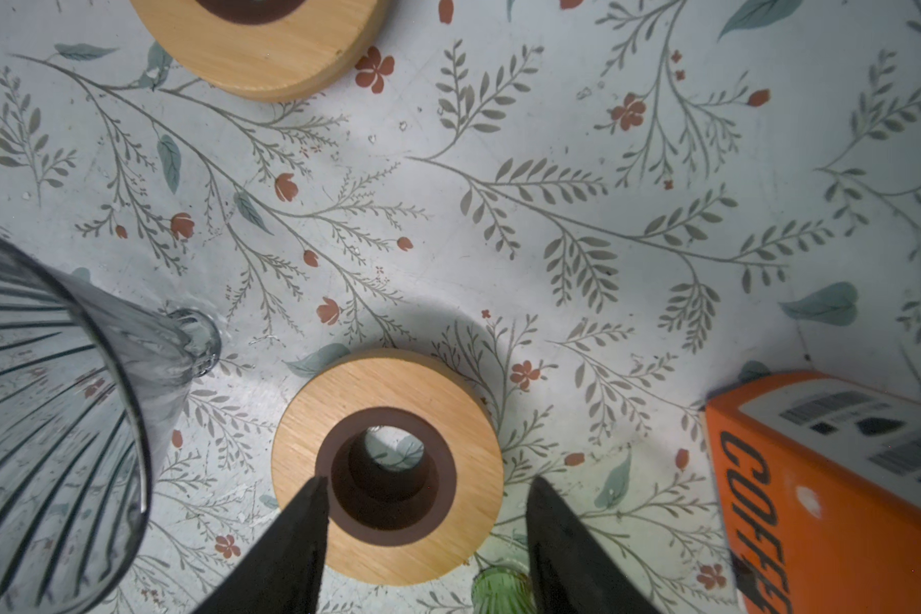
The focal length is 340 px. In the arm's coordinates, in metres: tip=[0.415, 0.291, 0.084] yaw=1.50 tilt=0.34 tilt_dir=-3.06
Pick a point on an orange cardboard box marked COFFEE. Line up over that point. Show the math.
Orange cardboard box marked COFFEE: pixel (831, 479)
Spot straight below the gripper: (432, 414)
Offset right in the picture ≈ 0.128 m
Offset up in the picture ≈ -0.005 m
Picture right, in the arm's axes = (cos(yaw), sin(yaw)) = (cos(1.50), sin(1.50)) = (0.071, 0.997)
Picture up, in the arm's axes = (-sin(yaw), cos(yaw)) = (-0.997, 0.071)
Move = offset right * picture right + offset up * picture up = 0.128 * (0.071, 0.997) + (-0.005) * (-0.997, 0.071) = (0.014, 0.127) m
Goal = tip + move = (0.415, 0.291) + (0.014, 0.127) = (0.429, 0.418) m
Length of the move = sqrt(0.014^2 + 0.127^2) = 0.128 m
Lined up already (within 0.02 m)? 0.128 >= 0.02, so no
